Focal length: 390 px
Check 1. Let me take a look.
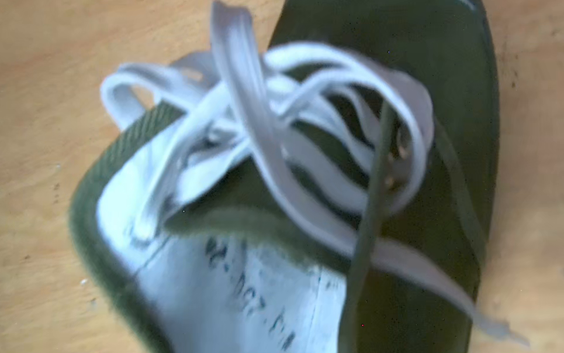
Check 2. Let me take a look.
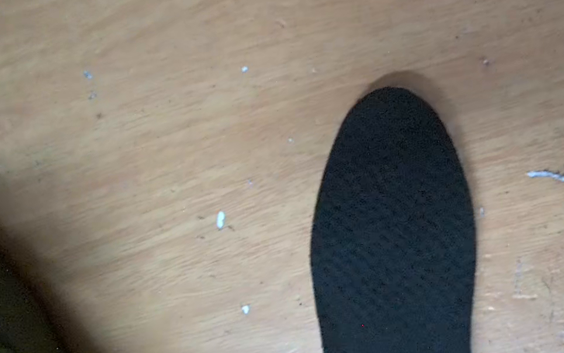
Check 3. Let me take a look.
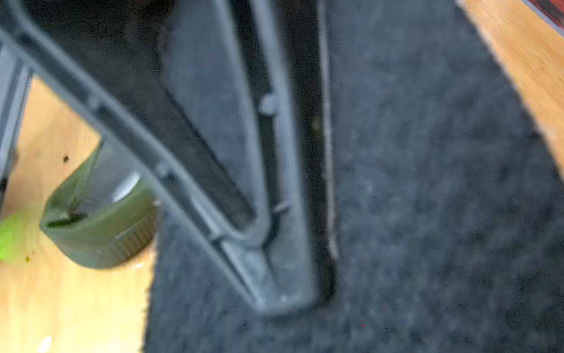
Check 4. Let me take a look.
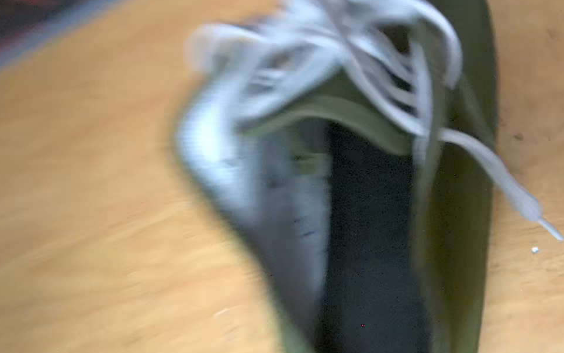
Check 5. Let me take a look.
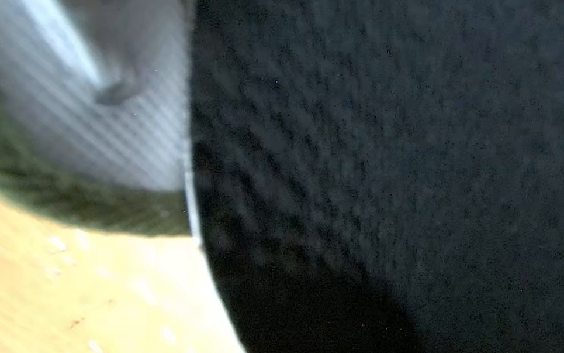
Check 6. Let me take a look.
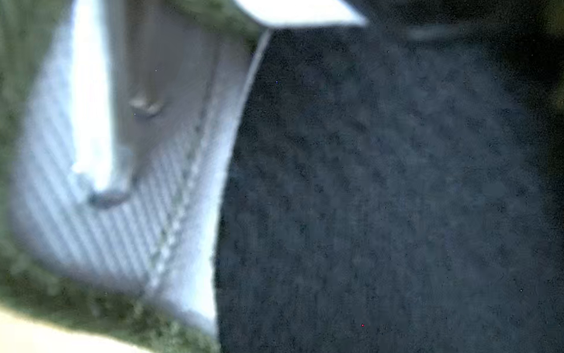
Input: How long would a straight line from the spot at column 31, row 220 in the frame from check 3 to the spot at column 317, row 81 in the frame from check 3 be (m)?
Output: Measured in 3D, the distance from the spot at column 31, row 220 in the frame from check 3 to the spot at column 317, row 81 in the frame from check 3 is 0.451 m.
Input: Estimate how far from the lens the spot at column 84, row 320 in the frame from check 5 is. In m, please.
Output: The spot at column 84, row 320 in the frame from check 5 appears at a camera distance of 0.236 m.
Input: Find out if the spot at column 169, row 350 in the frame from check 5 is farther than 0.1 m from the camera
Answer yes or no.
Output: yes
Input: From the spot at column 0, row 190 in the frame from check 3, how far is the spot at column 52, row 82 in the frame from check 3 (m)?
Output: The 3D distance between the spot at column 0, row 190 in the frame from check 3 and the spot at column 52, row 82 in the frame from check 3 comes to 0.458 m.
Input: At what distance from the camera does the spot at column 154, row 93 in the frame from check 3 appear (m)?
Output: The estimated depth of the spot at column 154, row 93 in the frame from check 3 from the camera is 0.077 m.
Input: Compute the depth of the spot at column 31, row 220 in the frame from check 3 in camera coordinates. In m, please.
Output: The camera's distance to the spot at column 31, row 220 in the frame from check 3 comes out to 0.443 m.
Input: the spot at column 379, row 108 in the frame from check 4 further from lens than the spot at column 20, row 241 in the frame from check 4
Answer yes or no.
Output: no
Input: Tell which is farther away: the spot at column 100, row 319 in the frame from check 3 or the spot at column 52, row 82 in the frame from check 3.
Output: From the camera's viewpoint, the farther of the spot at column 100, row 319 in the frame from check 3 and the spot at column 52, row 82 in the frame from check 3 is the spot at column 100, row 319 in the frame from check 3.
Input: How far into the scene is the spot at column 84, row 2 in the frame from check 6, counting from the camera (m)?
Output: The camera sees the spot at column 84, row 2 in the frame from check 6 at a depth of 0.058 m.
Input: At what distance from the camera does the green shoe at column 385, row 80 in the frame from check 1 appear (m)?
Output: The green shoe at column 385, row 80 in the frame from check 1 appears at a camera distance of 0.097 m.
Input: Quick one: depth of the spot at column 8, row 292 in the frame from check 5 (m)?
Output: The spot at column 8, row 292 in the frame from check 5 lies at roughly 0.244 m from the camera.
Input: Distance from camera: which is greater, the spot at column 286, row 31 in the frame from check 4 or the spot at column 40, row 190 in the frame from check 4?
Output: Of the pair the spot at column 286, row 31 in the frame from check 4 and the spot at column 40, row 190 in the frame from check 4, the one farther out is the spot at column 40, row 190 in the frame from check 4.
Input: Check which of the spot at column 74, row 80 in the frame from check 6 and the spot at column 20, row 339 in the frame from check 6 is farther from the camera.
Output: Comparing the spot at column 20, row 339 in the frame from check 6 and the spot at column 74, row 80 in the frame from check 6, the more distant object is the spot at column 20, row 339 in the frame from check 6.
